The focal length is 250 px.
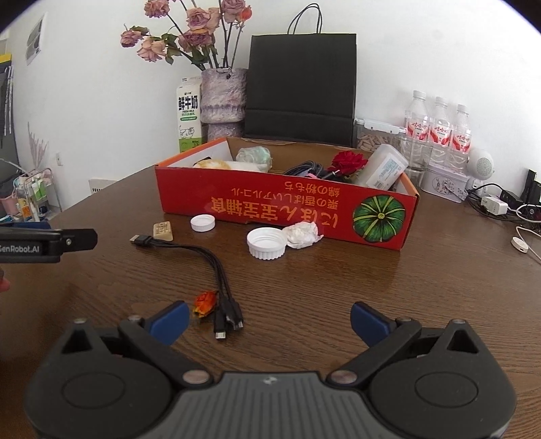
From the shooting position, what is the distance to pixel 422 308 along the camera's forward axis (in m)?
0.194

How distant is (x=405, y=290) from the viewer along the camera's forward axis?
214 millimetres

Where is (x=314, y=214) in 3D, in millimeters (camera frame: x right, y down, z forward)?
(48, -33, 277)

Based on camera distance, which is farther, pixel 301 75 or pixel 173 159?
pixel 301 75

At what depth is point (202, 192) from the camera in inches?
11.82

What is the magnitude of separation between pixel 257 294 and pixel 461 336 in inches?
6.50

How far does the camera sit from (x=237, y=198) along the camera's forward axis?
0.956ft

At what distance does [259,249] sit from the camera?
0.809 ft

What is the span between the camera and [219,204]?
11.94 inches

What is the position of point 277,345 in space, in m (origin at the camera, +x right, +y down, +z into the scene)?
(0.004, 0.072, 0.168)

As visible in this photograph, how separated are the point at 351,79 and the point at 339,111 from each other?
7.8 centimetres

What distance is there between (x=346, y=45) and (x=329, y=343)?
54.3 centimetres

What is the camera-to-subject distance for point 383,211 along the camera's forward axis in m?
0.249

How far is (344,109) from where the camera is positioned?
46.3 cm

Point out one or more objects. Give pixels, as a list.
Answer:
- wire rack [32,196]

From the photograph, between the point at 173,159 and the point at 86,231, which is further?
the point at 173,159

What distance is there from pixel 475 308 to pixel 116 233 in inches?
17.05

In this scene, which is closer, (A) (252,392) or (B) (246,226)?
(A) (252,392)
